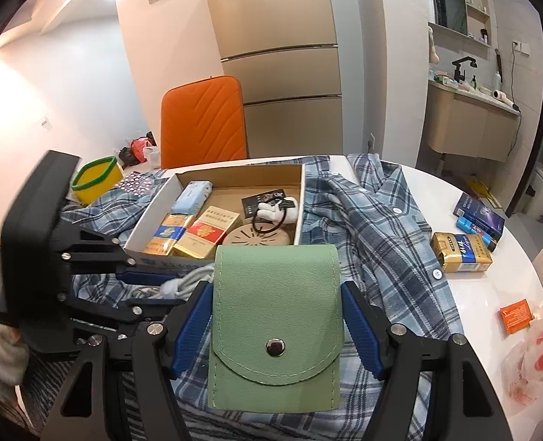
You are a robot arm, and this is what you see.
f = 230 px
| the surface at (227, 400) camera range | 8.2 centimeters. |
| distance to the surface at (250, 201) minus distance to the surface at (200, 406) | 17.8 centimeters. |
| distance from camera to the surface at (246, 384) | 8.6 centimeters. |
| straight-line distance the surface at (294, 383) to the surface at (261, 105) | 105.6 centimeters. |
